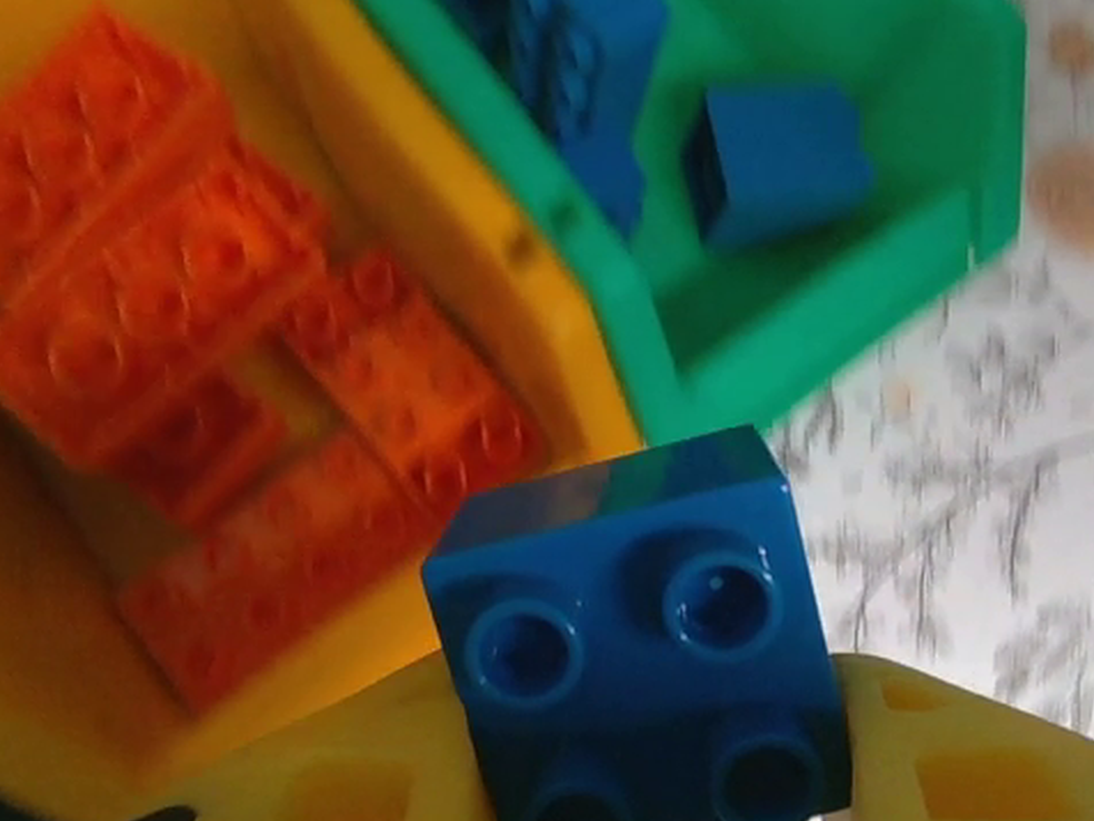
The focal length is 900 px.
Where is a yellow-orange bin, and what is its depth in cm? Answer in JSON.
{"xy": [37, 704], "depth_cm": 14.2}
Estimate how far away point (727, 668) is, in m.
0.074
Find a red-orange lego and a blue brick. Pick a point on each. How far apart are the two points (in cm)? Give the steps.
Red-orange lego: at (116, 118), depth: about 19.2 cm
Blue brick: at (626, 608), depth: about 7.3 cm
Difference in the image plane: about 13.6 cm
Depth difference = 19.2 - 7.3 = 11.9 cm
Total distance = sqrt(difference in the image plane^2 + depth difference^2) = sqrt(13.6^2 + 11.9^2) = 18.1 cm
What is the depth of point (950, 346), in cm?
26.2
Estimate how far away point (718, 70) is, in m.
0.269
